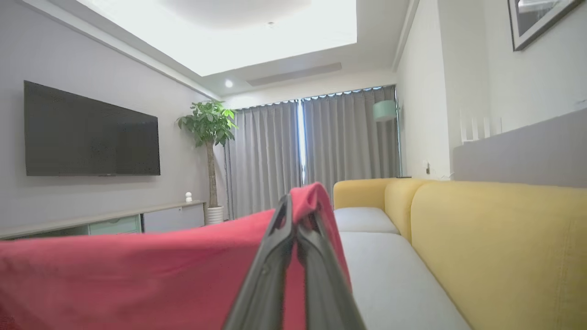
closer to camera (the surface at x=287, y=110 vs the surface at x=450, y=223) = surface at x=450, y=223
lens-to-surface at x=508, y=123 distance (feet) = 4.2
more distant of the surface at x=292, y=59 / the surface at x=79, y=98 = surface at x=292, y=59
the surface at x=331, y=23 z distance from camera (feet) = 8.1
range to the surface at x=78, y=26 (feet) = 6.4
